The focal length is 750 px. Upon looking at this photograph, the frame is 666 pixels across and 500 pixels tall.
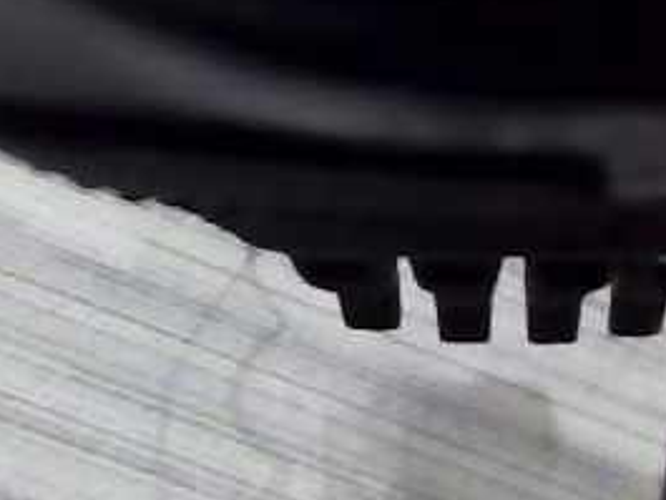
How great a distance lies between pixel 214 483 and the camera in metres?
0.533

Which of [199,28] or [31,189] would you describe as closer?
[199,28]

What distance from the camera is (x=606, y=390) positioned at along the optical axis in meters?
0.533

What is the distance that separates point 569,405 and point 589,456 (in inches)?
1.60

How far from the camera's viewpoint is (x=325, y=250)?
7.9cm

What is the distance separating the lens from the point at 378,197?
0.065 m

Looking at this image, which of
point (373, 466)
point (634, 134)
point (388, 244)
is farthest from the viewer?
point (373, 466)

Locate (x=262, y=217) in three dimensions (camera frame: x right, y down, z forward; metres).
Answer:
(-0.006, -0.003, 0.074)

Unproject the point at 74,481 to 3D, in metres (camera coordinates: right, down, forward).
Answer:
(-0.172, 0.158, 0.544)

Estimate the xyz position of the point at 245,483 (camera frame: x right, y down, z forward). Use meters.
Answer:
(-0.062, 0.162, 0.531)

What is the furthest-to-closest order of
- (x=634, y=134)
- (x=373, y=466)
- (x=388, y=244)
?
(x=373, y=466) → (x=388, y=244) → (x=634, y=134)

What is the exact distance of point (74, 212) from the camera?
0.595 m

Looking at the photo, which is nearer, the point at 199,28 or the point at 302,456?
the point at 199,28

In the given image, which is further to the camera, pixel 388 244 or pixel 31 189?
pixel 31 189

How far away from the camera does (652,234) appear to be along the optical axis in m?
0.061

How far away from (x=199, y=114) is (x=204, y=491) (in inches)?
19.85

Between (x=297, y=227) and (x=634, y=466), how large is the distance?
520 millimetres

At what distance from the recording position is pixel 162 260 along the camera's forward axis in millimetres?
580

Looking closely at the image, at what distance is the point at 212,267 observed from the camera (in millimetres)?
575

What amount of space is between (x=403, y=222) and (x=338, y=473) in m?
0.485

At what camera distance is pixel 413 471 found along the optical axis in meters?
0.522

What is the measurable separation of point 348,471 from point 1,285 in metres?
0.267
